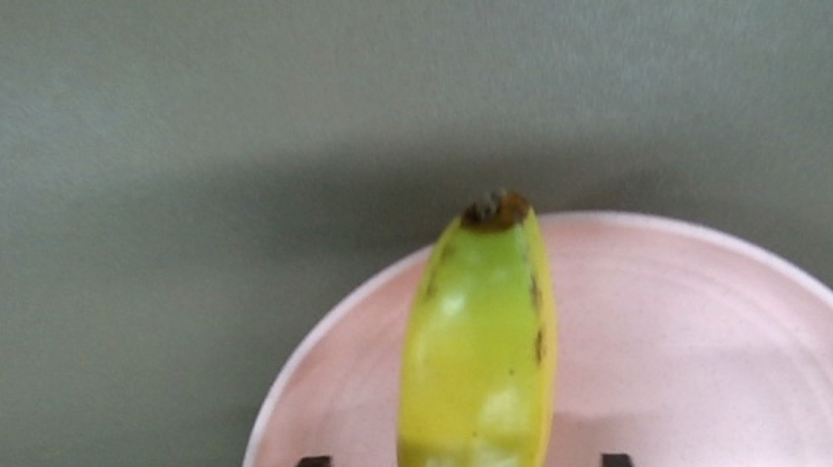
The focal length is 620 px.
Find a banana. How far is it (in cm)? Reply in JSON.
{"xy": [479, 344], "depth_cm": 13.0}
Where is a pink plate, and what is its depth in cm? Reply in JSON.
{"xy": [772, 423], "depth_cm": 17.5}
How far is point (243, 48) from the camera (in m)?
0.17
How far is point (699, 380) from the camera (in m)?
0.17
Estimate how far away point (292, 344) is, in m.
0.19
